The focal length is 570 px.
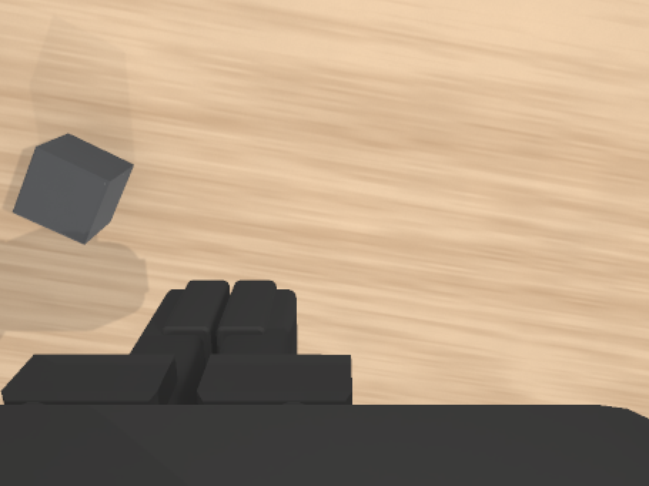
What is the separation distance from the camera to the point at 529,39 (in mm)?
242

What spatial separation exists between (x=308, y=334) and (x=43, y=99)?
0.168m

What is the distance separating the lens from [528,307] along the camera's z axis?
0.290 m

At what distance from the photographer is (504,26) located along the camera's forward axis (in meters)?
0.240

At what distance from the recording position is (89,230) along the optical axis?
24.7 cm

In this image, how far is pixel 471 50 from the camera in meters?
0.245

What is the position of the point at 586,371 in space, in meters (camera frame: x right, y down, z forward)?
(0.140, 0.068, 0.303)

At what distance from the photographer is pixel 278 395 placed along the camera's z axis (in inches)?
3.23

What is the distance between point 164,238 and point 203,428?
0.732 feet

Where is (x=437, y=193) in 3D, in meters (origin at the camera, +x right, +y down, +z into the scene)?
(0.054, -0.024, 0.269)

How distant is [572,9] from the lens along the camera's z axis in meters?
0.237

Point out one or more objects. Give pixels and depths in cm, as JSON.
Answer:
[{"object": "block", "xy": [72, 187], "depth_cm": 23.9}]

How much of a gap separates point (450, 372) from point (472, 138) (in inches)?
4.96

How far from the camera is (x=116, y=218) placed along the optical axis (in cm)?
27.8

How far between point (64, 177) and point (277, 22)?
0.110m
